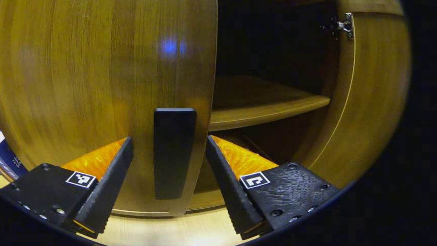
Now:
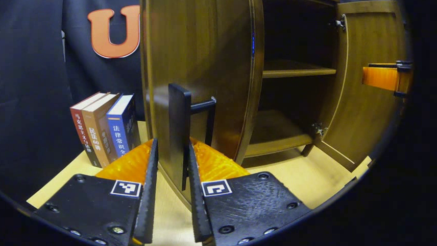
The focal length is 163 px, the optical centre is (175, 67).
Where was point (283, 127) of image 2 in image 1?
hidden
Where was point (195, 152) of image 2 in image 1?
on the gripper
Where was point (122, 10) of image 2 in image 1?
hidden
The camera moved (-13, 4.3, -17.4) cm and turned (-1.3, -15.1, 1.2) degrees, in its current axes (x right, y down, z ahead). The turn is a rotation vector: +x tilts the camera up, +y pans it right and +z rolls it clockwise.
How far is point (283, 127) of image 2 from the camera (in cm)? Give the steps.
Match in image 1: hidden, so can't triangulate
Depth ≈ 46.4 cm
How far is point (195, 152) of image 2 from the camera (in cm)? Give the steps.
Match in image 1: it moves with the camera, so can't triangulate
Depth ≈ 11.2 cm
